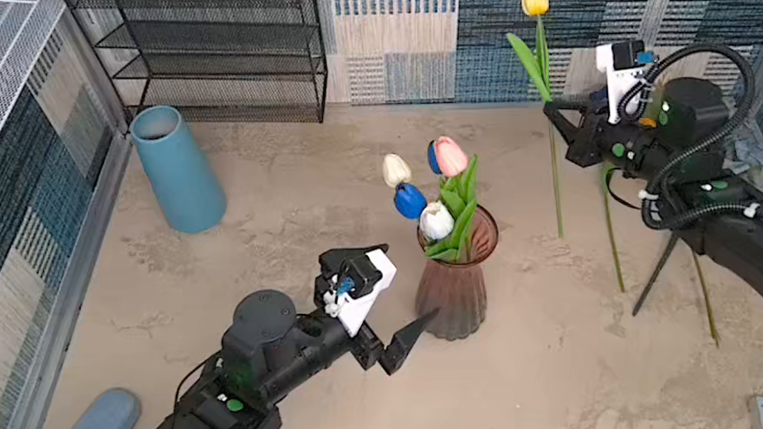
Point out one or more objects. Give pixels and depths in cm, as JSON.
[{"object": "black wire shelf rack", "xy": [224, 23], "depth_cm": 113.2}]
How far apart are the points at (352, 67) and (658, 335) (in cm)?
68.5
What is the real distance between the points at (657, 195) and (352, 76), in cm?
68.8
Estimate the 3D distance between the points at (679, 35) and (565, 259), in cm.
47.8
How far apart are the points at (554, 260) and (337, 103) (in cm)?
51.5
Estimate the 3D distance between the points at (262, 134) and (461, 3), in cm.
42.8
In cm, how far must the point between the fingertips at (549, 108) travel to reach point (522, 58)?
8.0
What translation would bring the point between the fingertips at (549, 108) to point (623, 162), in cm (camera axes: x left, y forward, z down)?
-6.5, -9.9, 7.2
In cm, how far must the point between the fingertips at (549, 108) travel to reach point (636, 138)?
14.2
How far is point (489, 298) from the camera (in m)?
0.972
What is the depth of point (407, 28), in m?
1.152
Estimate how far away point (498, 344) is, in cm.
94.0
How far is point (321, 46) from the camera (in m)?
1.121
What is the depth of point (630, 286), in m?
0.999
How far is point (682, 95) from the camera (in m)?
0.674
